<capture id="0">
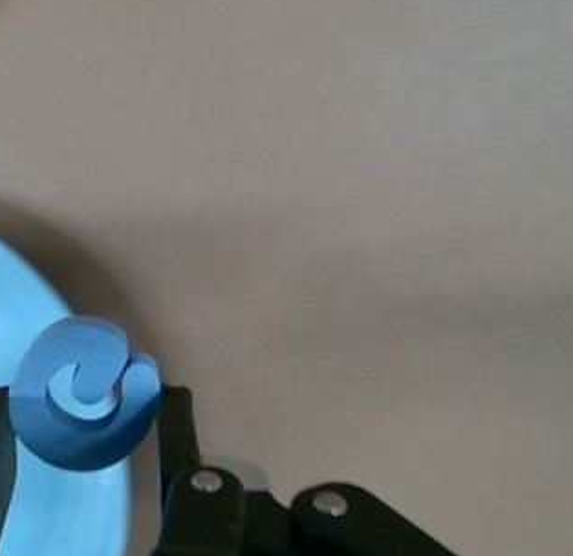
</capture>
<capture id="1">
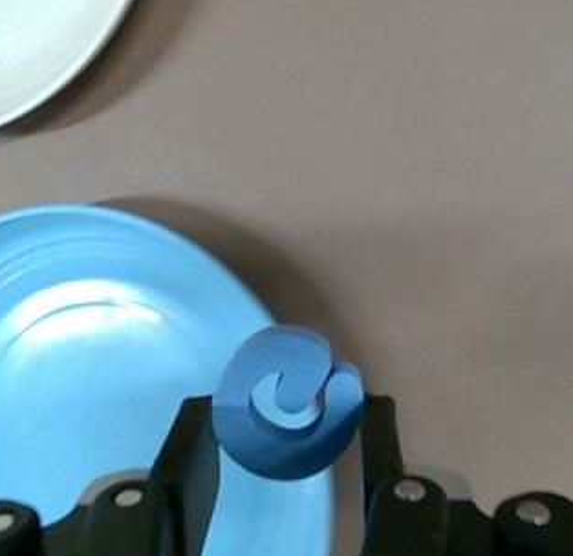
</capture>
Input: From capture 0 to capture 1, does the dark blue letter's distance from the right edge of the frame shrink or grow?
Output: Shrink.
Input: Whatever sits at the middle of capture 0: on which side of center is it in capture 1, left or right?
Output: Right.
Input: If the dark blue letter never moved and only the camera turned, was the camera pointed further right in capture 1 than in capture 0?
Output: No.
